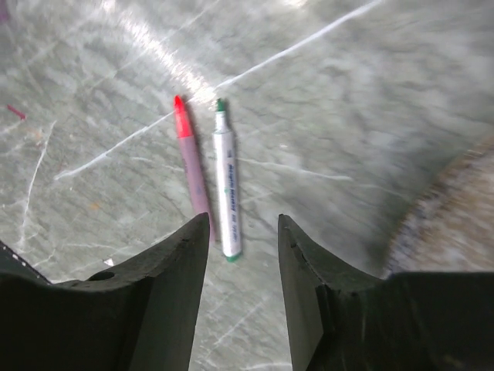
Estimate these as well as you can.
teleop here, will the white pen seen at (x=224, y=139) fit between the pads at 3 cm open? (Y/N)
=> Y
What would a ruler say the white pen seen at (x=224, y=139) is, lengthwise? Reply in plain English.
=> About 11.2 cm, I think.
